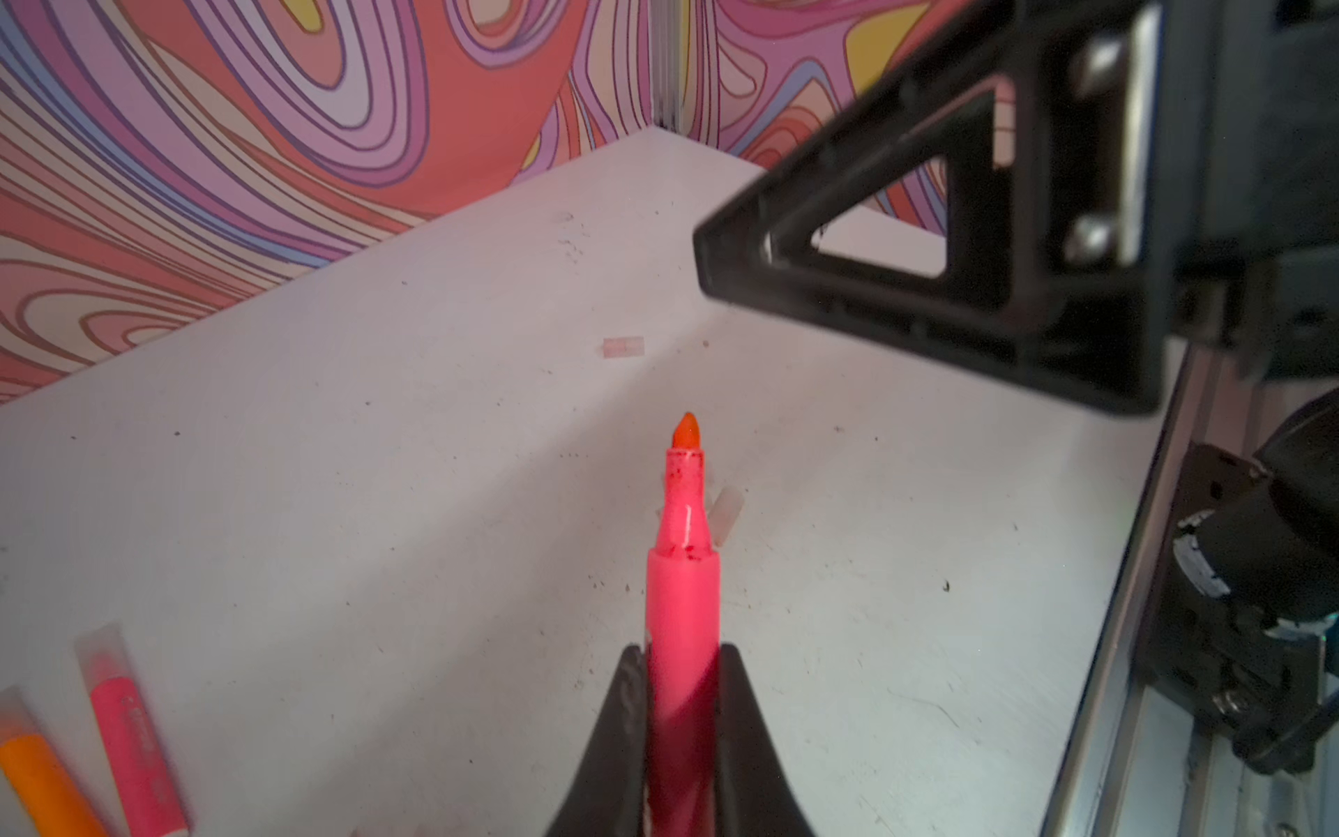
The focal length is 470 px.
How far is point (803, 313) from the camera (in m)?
0.104
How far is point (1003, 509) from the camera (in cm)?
31.0
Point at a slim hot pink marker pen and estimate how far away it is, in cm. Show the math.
Location: (667, 565)
Edge pixels: (646, 624), (719, 624)
Size in pixels = 719 - 646 = 73 px
True size ~ 1.3 cm
Distance from the camera = focal length * true size / size in pixels = 470 * 1.3 / 73 = 8.4 cm
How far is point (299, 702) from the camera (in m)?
0.248
